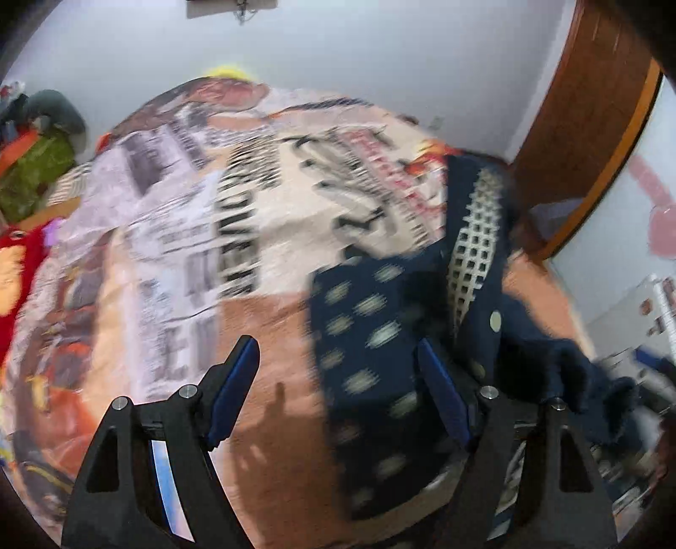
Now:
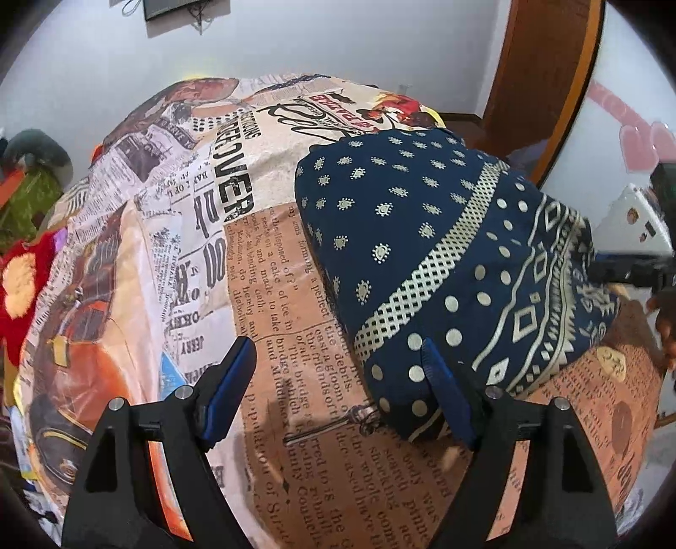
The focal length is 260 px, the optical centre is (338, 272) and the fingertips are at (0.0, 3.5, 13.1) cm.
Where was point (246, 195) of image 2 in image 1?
[252, 267]
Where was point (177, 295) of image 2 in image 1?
[163, 364]
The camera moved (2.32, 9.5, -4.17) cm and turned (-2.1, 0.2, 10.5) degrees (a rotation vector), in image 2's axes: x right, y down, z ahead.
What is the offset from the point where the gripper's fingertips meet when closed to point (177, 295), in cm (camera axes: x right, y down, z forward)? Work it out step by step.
In image 1: (163, 364)
Lens distortion: too large to triangulate
Depth by eye ≈ 25.9 cm
Right of the camera ≈ -18.8 cm
Down from the camera ≈ 2.8 cm
From the fingertips = (right, down, depth) - fingertips = (-18.8, 2.8, 25.9) - (0.0, 3.5, 13.1) = (-18.8, -0.7, 12.8) cm
Is that point where the fingertips would close? no
